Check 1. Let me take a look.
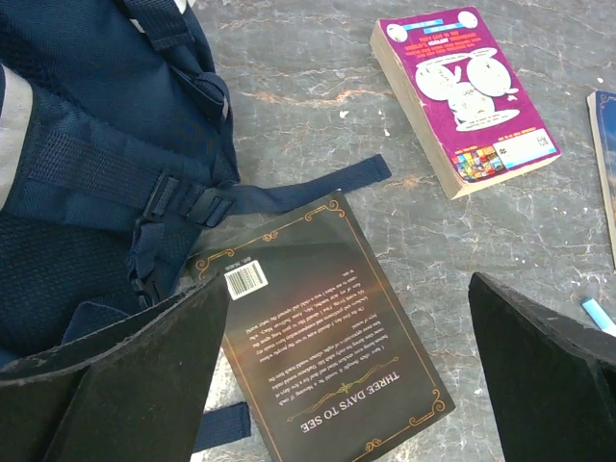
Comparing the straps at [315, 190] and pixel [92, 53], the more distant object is the straps at [315, 190].
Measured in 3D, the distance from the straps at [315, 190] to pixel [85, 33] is 215 millimetres.
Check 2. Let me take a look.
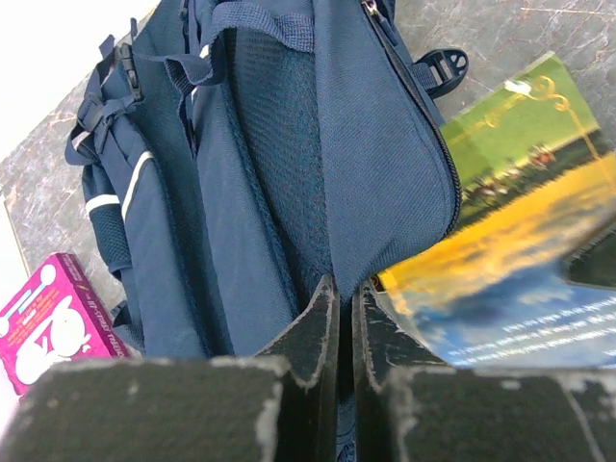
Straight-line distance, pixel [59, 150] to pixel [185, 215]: 319 millimetres.
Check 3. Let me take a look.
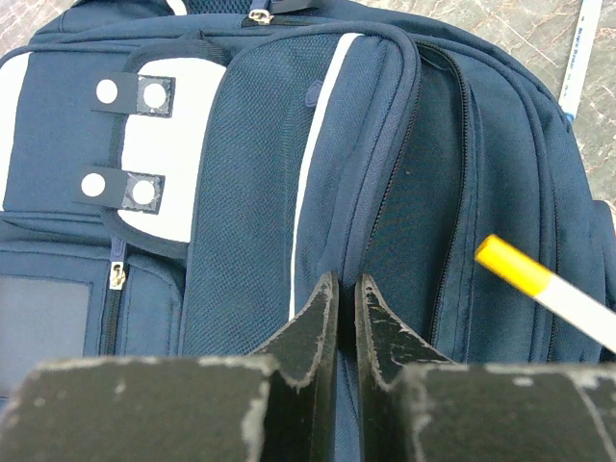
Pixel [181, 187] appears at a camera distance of 266 millimetres.
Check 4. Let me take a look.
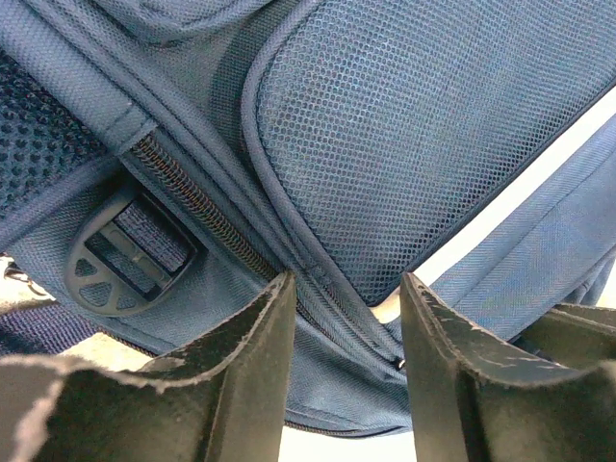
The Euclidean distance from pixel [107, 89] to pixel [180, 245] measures 75 millimetres.
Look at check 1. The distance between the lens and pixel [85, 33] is 220 millimetres.
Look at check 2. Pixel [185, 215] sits 353 millimetres from the camera.
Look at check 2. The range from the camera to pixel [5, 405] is 515 millimetres.
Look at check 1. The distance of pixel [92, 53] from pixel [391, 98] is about 287 millimetres.
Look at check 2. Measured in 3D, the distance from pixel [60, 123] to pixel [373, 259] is 575 millimetres.
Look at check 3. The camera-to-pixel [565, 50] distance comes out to 289 millimetres.
